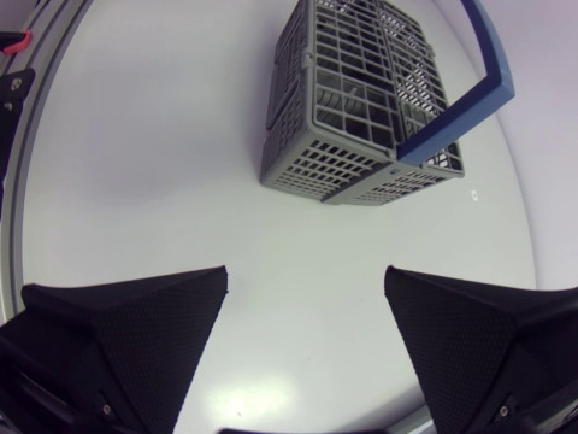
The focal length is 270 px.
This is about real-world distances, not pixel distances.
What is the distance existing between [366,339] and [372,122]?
21.7 centimetres

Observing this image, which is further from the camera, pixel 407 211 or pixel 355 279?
pixel 407 211

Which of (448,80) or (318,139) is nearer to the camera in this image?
(318,139)

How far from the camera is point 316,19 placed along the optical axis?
0.175 metres

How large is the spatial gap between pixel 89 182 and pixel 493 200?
0.607 meters

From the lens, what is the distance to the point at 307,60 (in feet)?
0.518

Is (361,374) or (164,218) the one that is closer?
(164,218)

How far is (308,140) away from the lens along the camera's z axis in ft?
0.536

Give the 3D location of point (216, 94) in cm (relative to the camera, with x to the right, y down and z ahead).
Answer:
(-7.9, -12.8, 26.2)

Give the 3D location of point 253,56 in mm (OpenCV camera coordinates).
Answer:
(-46, -194, 290)

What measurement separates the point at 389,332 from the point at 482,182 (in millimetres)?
338

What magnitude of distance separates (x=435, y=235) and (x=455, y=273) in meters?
0.068

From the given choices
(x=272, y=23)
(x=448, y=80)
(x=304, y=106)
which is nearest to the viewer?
(x=304, y=106)

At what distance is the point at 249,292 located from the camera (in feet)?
0.766

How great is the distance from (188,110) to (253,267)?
0.166 meters

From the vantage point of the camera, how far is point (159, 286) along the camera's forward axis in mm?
66

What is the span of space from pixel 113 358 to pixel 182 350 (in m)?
0.032

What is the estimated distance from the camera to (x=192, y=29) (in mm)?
269

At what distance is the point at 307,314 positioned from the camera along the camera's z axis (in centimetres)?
24.7

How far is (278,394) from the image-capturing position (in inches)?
8.61

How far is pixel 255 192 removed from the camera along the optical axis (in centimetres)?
25.6

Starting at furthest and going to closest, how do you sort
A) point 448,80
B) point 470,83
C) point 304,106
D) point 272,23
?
point 470,83
point 448,80
point 272,23
point 304,106

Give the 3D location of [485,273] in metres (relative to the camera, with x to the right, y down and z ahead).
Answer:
(0.322, 0.098, 0.361)
